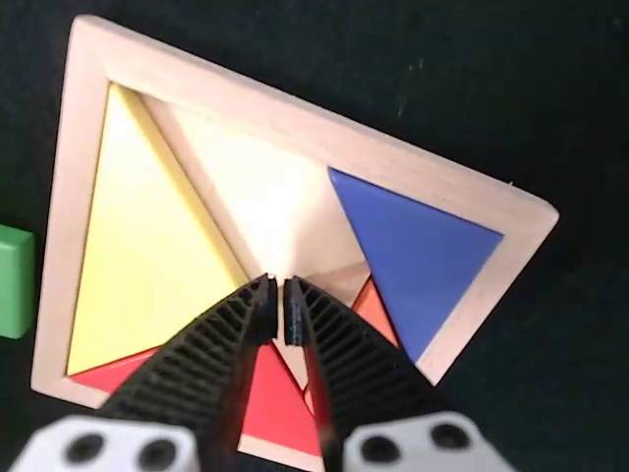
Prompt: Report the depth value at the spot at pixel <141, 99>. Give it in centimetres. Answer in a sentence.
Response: In camera coordinates, the spot at pixel <141, 99> has a depth of 11.2 centimetres.

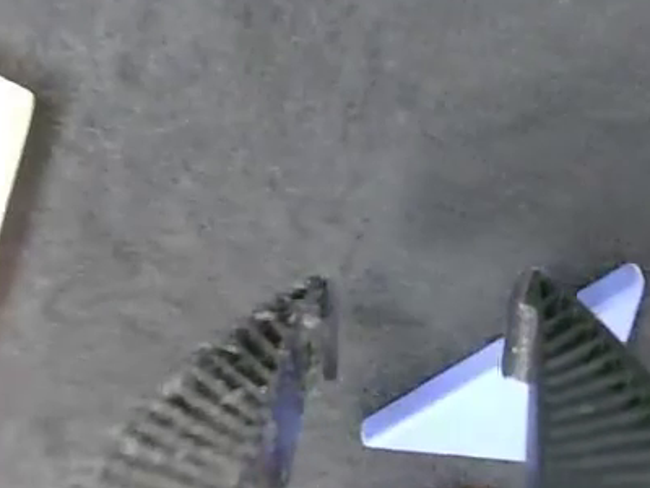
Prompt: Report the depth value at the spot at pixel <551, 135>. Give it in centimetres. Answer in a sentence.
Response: In camera coordinates, the spot at pixel <551, 135> has a depth of 13.0 centimetres.

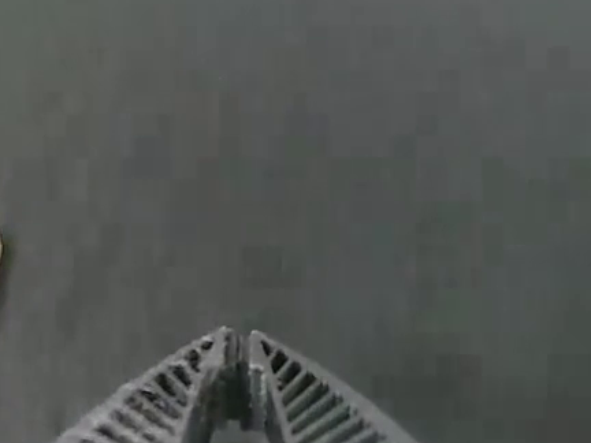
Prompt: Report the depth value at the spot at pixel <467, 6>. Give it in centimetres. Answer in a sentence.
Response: In camera coordinates, the spot at pixel <467, 6> has a depth of 24.7 centimetres.

